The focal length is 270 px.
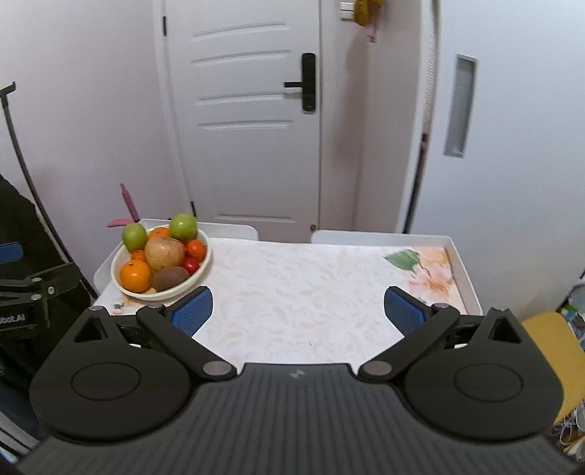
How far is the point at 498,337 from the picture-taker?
6.9 cm

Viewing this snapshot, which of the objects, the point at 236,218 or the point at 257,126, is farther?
the point at 236,218

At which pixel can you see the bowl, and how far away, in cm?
(205, 265), 44.0 cm

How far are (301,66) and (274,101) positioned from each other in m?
0.215

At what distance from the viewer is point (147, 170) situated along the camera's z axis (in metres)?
1.196

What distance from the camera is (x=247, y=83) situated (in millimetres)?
1147

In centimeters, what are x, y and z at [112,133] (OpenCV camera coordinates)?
(-76.7, -39.4, 90.4)

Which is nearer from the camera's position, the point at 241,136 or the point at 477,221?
the point at 477,221

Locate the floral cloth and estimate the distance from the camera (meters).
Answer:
[304, 285], 0.448 meters

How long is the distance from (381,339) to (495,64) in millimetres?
524

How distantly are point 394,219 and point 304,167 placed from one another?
33.64 inches

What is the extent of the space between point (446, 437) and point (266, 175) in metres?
1.441

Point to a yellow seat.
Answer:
[548,347]

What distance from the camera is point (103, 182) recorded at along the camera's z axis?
2.931ft

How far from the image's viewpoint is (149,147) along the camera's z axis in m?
1.186

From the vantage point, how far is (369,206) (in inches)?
38.27

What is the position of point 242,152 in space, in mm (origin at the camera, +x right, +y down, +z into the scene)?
(-279, -393, 1363)

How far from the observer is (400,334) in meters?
0.358

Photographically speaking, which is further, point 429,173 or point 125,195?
point 125,195

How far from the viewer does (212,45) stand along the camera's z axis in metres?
1.045
